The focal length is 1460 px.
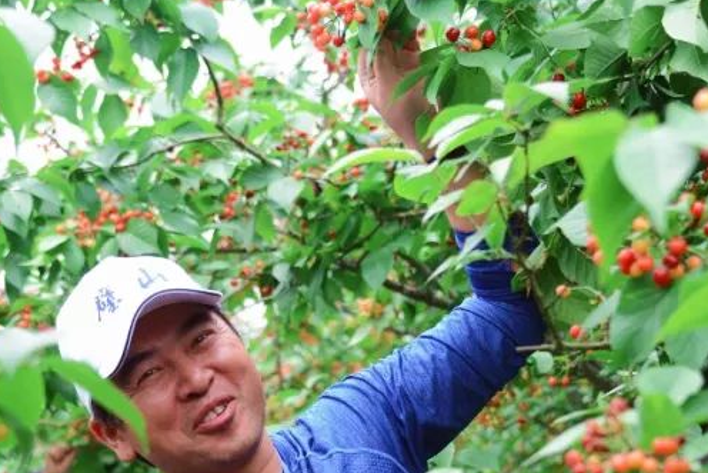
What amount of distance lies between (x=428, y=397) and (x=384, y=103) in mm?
623

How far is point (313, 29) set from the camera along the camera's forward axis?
11.0 feet

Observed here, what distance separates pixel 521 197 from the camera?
2703 millimetres

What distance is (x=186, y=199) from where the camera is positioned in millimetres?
4515

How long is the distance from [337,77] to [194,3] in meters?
2.35

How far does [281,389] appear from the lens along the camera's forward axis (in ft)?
21.6

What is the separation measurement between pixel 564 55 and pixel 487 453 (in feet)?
3.03

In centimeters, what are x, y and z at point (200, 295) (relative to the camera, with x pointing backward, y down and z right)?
(-294, 12, -31)

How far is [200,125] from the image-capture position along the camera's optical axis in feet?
13.5

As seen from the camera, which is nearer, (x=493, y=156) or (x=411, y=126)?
(x=493, y=156)

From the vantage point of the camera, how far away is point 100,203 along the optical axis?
4.15 m

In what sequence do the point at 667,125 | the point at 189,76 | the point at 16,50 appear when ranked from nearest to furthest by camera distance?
the point at 667,125, the point at 16,50, the point at 189,76

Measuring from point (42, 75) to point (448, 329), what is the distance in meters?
1.50

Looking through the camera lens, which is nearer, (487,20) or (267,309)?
(487,20)

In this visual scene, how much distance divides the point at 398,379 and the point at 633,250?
123cm

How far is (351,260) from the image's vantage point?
4.12 m

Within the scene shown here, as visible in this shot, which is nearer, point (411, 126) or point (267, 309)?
point (411, 126)

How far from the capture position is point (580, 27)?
2749 mm

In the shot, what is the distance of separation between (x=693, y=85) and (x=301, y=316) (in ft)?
6.98

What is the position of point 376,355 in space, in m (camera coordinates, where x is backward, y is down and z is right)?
(-6.17, 0.50, 0.09)

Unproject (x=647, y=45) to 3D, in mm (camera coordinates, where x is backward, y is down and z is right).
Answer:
(-2578, -327, 503)

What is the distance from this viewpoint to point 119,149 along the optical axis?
418cm

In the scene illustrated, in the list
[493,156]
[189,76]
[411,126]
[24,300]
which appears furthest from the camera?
[24,300]
